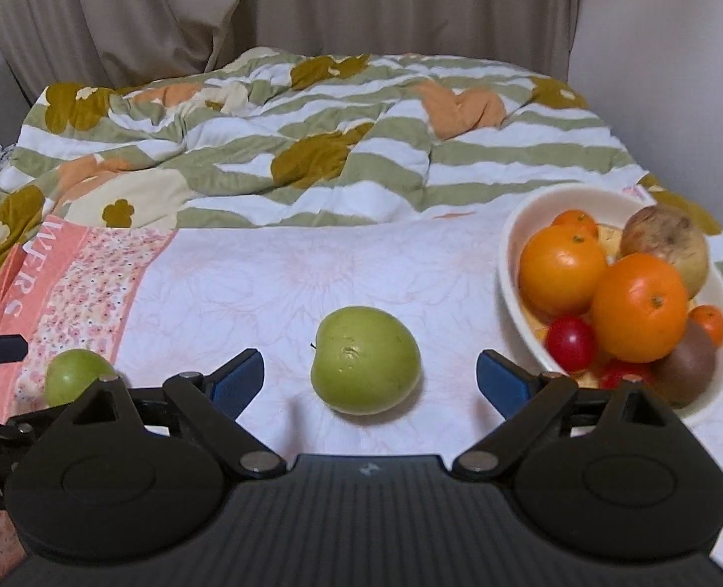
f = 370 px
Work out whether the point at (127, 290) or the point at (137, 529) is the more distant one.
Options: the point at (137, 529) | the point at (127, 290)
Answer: the point at (127, 290)
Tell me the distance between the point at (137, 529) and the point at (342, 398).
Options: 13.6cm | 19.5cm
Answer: 13.6cm
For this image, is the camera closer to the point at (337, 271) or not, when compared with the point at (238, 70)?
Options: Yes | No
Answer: Yes
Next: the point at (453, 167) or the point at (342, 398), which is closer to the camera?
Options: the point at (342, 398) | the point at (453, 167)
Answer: the point at (342, 398)
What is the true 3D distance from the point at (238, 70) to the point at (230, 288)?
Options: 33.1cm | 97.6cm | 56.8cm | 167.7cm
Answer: 97.6cm
